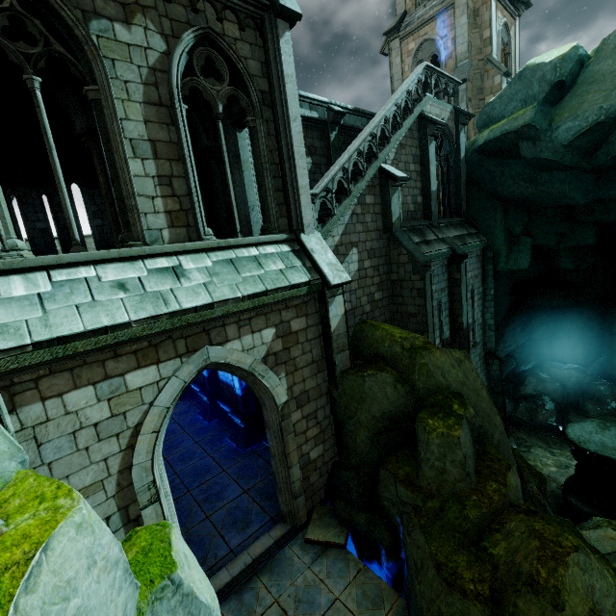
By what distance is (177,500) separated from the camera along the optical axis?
945cm

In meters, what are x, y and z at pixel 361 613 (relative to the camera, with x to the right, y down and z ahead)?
(1.06, 6.05, 6.10)

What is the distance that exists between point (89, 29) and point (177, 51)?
1.45 metres

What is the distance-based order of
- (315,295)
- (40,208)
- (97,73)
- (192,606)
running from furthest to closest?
(40,208), (315,295), (97,73), (192,606)

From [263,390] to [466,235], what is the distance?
42.3 ft

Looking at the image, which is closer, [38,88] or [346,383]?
[38,88]

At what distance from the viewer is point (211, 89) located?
6.75 meters

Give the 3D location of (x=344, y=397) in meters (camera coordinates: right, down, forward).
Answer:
(0.96, 2.40, 8.21)

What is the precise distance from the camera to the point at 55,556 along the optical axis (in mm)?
1953

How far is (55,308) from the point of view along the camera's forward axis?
4.68m

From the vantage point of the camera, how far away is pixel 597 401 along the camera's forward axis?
66.9 ft

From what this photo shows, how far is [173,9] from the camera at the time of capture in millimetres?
6121

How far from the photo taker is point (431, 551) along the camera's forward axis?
534cm

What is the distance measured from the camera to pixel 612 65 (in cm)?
934

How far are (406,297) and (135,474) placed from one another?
1017 cm

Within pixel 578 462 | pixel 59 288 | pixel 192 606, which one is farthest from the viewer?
pixel 578 462

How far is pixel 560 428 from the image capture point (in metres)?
22.0

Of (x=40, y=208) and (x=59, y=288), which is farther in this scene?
(x=40, y=208)

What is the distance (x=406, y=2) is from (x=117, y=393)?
1078 inches

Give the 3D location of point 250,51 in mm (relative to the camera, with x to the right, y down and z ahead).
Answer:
(-1349, -6041, 7254)

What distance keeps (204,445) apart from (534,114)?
17.1 metres

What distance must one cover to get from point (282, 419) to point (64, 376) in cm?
449
